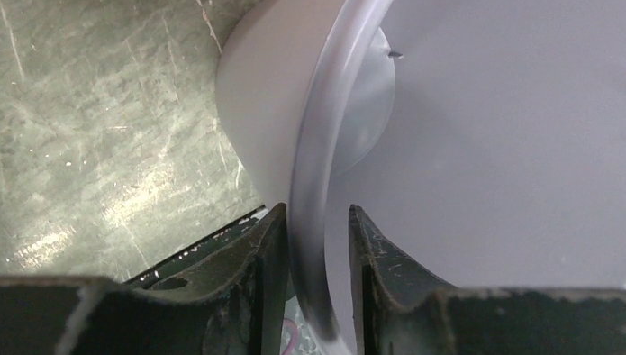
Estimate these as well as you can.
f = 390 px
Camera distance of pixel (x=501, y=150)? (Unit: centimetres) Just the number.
24.9
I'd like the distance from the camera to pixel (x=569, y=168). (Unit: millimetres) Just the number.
231
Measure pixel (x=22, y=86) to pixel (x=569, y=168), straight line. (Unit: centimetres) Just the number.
38.2
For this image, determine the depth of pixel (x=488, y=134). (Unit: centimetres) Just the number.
25.4
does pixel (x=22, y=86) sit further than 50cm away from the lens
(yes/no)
No
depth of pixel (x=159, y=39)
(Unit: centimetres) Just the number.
32.2
